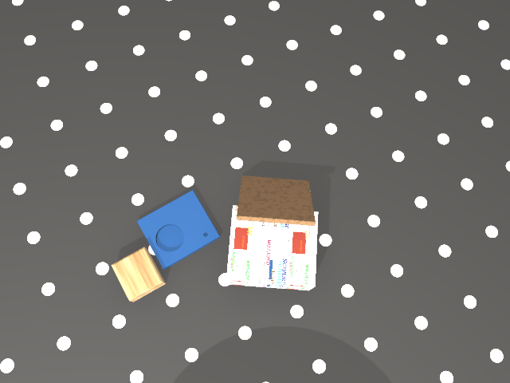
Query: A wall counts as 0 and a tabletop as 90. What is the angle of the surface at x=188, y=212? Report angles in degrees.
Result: 90
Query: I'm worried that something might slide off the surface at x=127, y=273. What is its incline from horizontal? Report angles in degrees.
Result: 0
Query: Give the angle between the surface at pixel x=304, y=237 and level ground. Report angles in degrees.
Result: 0
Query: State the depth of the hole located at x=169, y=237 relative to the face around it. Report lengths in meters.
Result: 0.006
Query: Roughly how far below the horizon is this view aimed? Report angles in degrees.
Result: 74
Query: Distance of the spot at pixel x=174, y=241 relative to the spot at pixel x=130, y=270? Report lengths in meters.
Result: 0.055
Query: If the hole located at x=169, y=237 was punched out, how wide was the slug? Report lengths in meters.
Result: 0.029
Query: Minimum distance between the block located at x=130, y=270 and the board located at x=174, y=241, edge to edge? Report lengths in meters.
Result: 0.005
